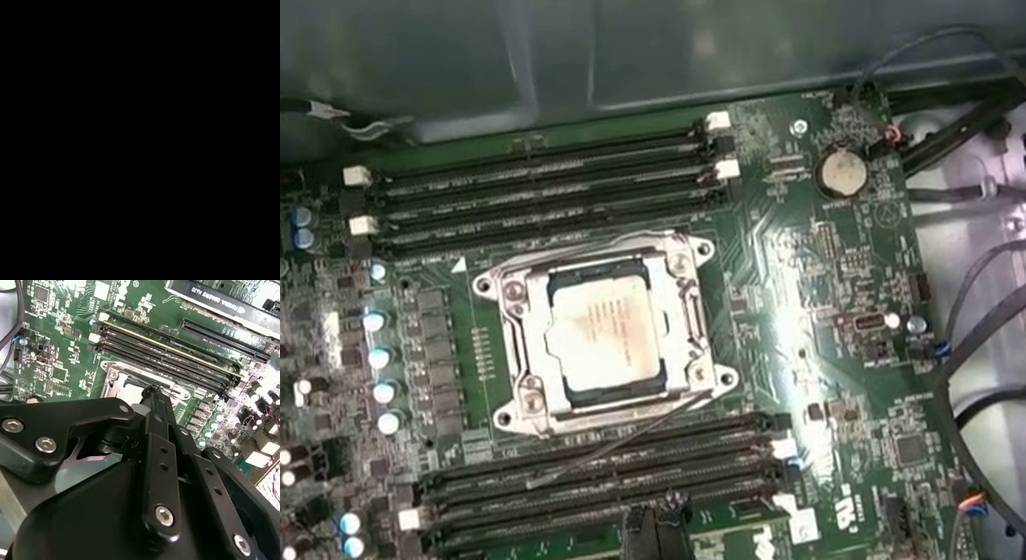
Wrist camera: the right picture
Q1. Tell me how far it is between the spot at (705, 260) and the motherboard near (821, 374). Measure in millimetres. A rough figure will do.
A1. 71

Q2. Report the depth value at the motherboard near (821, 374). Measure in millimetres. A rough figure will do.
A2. 269

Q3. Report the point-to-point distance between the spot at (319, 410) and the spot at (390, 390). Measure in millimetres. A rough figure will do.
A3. 33

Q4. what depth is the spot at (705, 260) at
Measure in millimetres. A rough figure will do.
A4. 266

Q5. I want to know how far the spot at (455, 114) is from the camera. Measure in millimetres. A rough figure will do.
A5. 241

